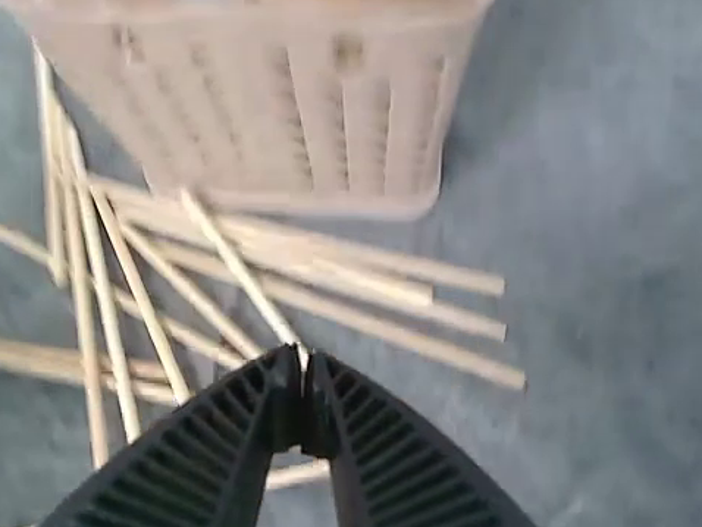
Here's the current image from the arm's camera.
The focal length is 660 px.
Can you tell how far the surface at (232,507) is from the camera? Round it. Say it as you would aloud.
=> Four inches.
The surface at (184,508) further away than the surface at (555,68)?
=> No.
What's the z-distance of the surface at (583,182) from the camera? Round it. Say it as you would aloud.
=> Thirteen inches.
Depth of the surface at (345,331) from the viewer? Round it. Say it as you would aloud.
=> Twelve inches.
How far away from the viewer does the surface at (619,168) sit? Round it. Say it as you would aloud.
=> Thirteen inches.
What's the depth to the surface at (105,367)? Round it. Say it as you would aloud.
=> Twelve inches.
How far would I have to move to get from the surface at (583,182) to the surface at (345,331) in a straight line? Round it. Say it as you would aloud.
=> Five inches.
